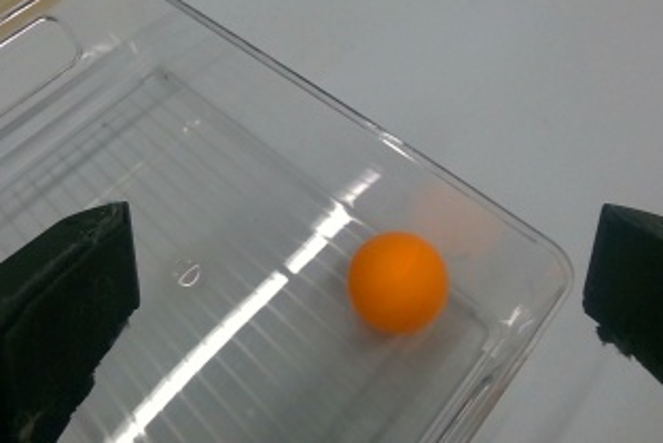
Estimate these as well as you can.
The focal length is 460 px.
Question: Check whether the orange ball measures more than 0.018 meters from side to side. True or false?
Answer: true

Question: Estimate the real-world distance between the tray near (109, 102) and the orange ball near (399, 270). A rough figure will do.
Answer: 0.22 meters

